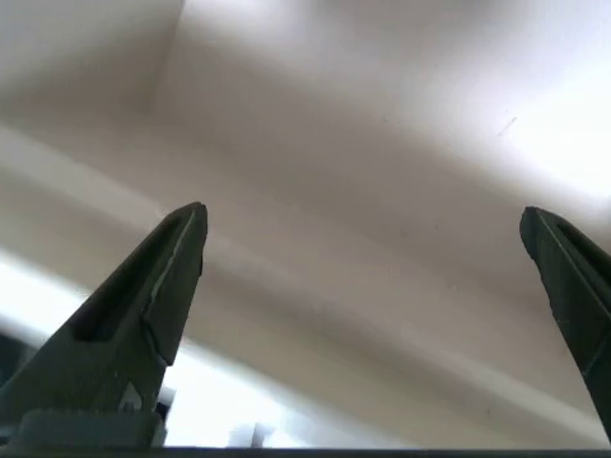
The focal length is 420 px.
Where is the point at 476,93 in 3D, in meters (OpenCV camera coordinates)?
(0.105, -0.084, 0.248)

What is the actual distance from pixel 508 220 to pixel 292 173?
148mm

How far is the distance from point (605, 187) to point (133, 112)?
0.30 metres

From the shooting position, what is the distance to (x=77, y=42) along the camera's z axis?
19.3 centimetres

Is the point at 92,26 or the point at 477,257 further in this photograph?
the point at 477,257

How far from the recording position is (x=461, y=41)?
241mm

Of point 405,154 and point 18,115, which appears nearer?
point 18,115

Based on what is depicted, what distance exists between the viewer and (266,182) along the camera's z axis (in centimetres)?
27.9

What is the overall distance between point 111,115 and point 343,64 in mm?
140

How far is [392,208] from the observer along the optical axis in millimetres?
275

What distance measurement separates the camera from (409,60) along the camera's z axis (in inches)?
9.77

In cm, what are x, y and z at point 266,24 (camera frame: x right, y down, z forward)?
(-2.4, -12.4, 25.2)

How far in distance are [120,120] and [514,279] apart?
276mm

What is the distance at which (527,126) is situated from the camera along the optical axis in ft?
0.82

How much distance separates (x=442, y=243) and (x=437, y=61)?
0.385 feet

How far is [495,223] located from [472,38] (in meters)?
0.12

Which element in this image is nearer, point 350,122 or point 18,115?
point 18,115

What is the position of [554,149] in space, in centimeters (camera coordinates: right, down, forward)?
(15.8, -5.1, 25.1)

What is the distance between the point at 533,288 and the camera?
10.95 inches

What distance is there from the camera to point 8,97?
17.6cm

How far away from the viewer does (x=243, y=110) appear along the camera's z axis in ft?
0.89
